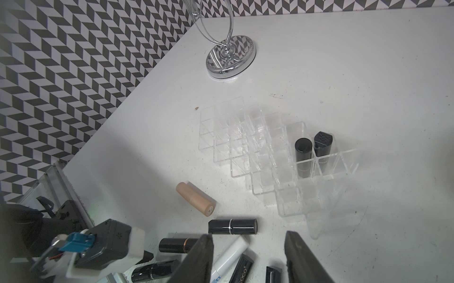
### What distance is the organizer at (246, 147) from the robot's fingertips? (in centimeters) Answer in JSON.
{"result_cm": 21.8}

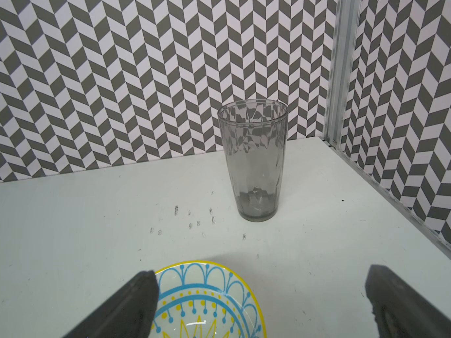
### What distance is the blue-and-yellow bowl at (206, 298) from the robot's fingertips? (in centimeters) Answer in JSON.
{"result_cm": 12.3}

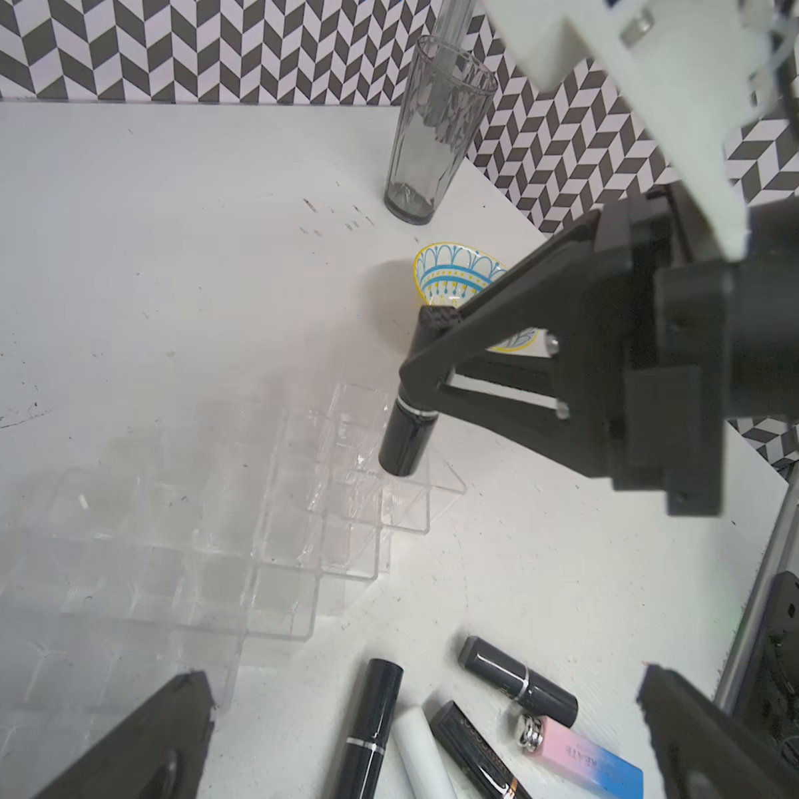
### What distance is the glossy black cylindrical lipstick at (410, 435) from the robot's fingertips? (in centimeters) Answer in JSON.
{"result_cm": 11.4}

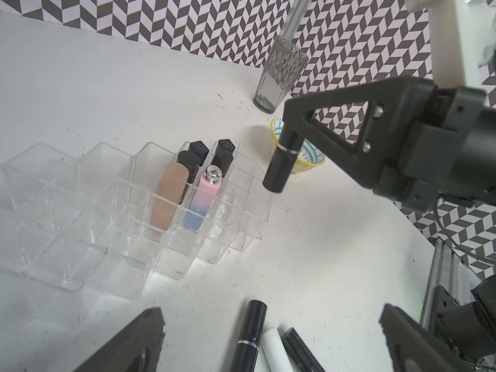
### What distance is the white tube at (277, 349) from the robot's fingertips? (in centimeters) Answer in JSON.
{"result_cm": 15.3}

